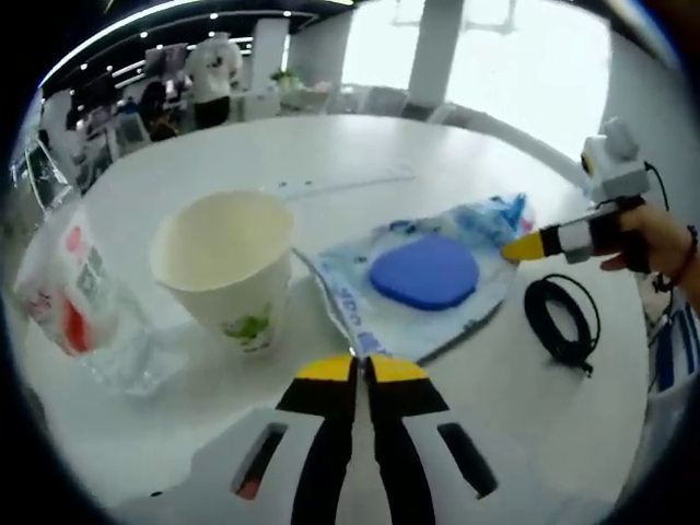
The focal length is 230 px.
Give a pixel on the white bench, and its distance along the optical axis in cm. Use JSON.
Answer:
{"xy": [328, 153], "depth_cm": 39.6}

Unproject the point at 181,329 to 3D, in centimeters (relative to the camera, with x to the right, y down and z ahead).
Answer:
(-12.5, 5.1, 12.1)

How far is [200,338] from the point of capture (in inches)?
4.76

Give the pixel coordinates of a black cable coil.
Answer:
(560,319)

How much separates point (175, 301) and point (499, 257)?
0.296 meters

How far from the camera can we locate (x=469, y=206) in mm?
268

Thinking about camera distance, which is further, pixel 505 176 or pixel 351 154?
pixel 505 176

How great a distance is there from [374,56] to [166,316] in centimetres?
400.2

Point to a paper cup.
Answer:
(226, 266)

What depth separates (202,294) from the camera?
68mm

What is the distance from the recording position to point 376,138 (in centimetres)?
54.4

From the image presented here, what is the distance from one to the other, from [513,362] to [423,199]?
0.769 feet

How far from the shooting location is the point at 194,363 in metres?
0.107

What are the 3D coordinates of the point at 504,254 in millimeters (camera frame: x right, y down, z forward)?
(148, -2, 205)

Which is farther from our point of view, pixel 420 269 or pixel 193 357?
pixel 420 269

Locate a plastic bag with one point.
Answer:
(76, 301)

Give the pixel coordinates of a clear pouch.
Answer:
(420, 286)

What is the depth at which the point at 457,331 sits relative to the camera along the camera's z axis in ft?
0.474

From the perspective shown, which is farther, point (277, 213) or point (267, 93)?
point (267, 93)

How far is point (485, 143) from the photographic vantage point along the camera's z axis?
0.957 m

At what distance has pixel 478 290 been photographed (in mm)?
177

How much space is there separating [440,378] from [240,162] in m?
0.405
